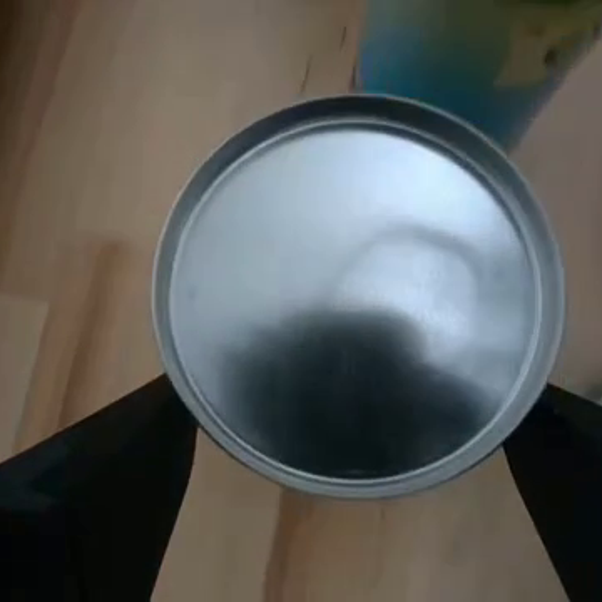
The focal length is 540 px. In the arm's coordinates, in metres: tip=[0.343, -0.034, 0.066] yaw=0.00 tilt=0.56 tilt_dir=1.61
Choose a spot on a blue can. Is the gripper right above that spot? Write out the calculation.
Blue can: pixel (467, 56)
Going straight down, the gripper lands at: (360, 400)
Gap right in the image ≈ 0.024 m
Gap up in the image ≈ 0.075 m
Image right, in the arm's axes = (cos(yaw), sin(yaw)) = (cos(0.00), sin(0.00)) = (1.000, 0.000)
Image up, in the arm's axes = (-sin(yaw), cos(yaw)) = (0.000, 1.000)
Move = gap right × image right + gap up × image up = 0.024 × (1.000, 0.000) + 0.075 × (0.000, 1.000) = (0.024, 0.075) m
Target = tip + move = (0.343, -0.034) + (0.024, 0.075) = (0.367, 0.041) m
Length of the move = √(0.024² + 0.075²) = 0.079 m
Lined up (within 0.02 m)? 0.079 ≥ 0.02, so no
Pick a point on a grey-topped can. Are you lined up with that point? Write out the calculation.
Grey-topped can: pixel (360, 268)
Going straight down, the gripper lands at: (360, 400)
Gap right in the image ≈ -0.001 m
Gap up in the image ≈ 0.021 m
Image right, in the arm's axes = (cos(yaw), sin(yaw)) = (cos(0.00), sin(0.00)) = (1.000, 0.000)
Image up, in the arm's axes = (-sin(yaw), cos(yaw)) = (0.000, 1.000)
Move = gap right × image right + gap up × image up = -0.001 × (1.000, 0.000) + 0.021 × (0.000, 1.000) = (-0.001, 0.021) m
Target = tip + move = (0.343, -0.034) + (-0.001, 0.021) = (0.342, -0.013) m
Length of the move = √((-0.001)² + 0.021²) = 0.021 m
Lined up (within 0.02 m)? 0.021 ≥ 0.02, so no
